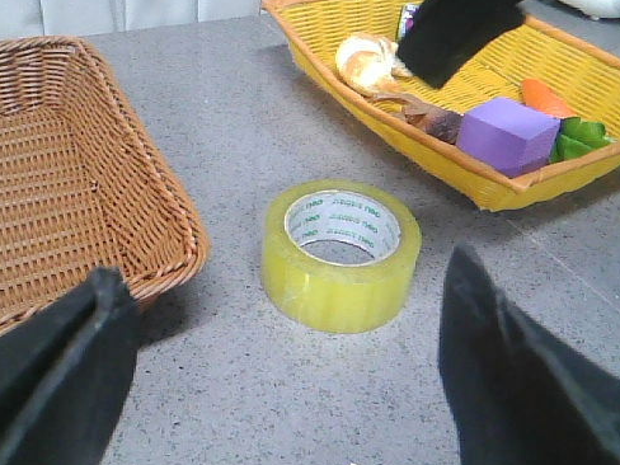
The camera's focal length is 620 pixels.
How far from the camera would you say the point at [239, 431] is? Give it in centimetres.
36.7 cm
Can you estimate how far the point at [175, 334] is from the point at [383, 327]? Give it in centimetres.
13.9 cm
Distance of the point at [548, 314] from the lens? Give it in centimetres.
45.8 cm
